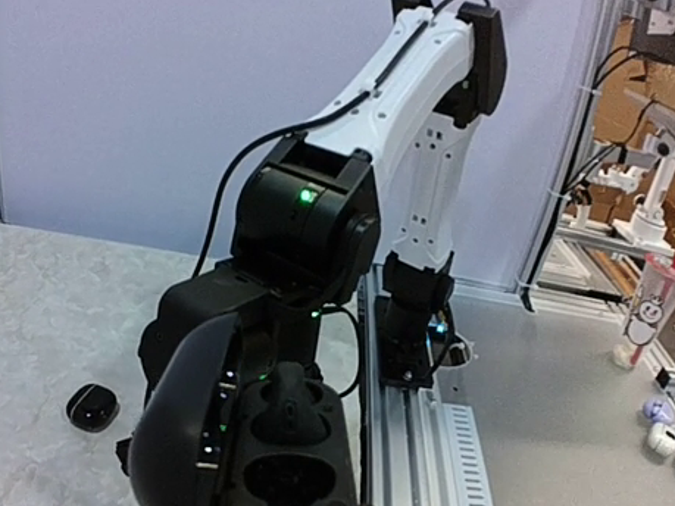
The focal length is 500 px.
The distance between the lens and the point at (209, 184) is 31.9 inches.
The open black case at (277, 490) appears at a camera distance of 3.3 inches.
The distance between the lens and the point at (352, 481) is 3.4 inches.
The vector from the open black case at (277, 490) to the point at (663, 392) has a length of 32.5 inches.
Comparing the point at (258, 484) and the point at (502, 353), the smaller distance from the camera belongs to the point at (258, 484).
